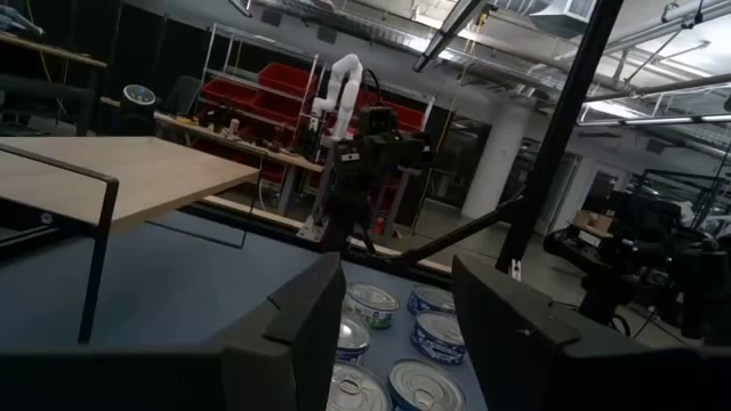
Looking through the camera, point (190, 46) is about 3.8m away.
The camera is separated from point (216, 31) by 4.0m.
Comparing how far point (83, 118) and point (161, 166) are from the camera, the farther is point (83, 118).
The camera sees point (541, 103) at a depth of 4.7m.
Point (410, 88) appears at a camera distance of 4.7m.
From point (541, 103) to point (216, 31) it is 4.0m.
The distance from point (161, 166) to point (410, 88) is 4.5m.
